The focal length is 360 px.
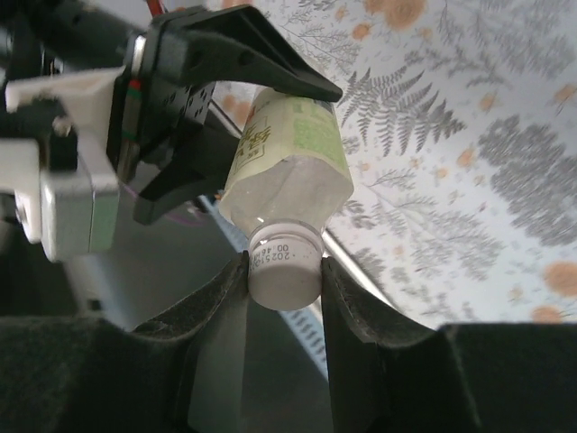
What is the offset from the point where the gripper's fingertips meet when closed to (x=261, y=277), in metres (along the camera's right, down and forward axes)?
(-0.009, 0.004, -0.015)

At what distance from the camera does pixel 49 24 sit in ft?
0.574

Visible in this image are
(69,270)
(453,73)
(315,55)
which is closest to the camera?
(453,73)

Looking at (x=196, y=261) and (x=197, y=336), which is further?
(x=196, y=261)

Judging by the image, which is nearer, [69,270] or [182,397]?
[182,397]

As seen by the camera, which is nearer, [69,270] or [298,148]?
[298,148]

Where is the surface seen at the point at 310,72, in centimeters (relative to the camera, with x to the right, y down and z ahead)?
(1.3, -8.9, 22.0)

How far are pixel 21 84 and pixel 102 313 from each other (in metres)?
0.766

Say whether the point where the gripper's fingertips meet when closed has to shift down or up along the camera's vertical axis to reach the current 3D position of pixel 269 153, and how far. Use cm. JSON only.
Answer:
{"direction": "up", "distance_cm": 4.7}

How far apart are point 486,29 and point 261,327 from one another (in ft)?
1.488

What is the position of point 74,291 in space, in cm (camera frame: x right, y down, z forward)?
(-52.6, 18.7, 85.7)

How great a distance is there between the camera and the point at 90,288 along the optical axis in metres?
0.810

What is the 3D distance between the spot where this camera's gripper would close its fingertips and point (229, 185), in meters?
0.045

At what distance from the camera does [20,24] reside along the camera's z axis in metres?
0.164

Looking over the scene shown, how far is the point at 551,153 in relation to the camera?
0.321 m

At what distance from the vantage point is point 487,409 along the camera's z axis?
0.101 ft

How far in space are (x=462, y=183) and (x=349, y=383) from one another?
339 millimetres

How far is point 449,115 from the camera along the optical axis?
37.6cm

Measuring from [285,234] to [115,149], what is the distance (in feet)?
0.337

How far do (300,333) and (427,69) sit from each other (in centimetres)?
35.7

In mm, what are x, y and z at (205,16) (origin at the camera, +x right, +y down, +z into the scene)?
(-40, -93, 164)

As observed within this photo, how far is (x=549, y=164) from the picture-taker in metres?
0.322

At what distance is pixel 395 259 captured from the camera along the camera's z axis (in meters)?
0.401

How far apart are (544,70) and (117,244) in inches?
30.10

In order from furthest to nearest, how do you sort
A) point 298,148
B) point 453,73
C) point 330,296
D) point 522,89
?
1. point 453,73
2. point 522,89
3. point 298,148
4. point 330,296

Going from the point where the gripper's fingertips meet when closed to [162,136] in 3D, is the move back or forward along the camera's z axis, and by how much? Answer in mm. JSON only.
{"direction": "forward", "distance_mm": 56}

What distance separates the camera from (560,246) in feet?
1.028
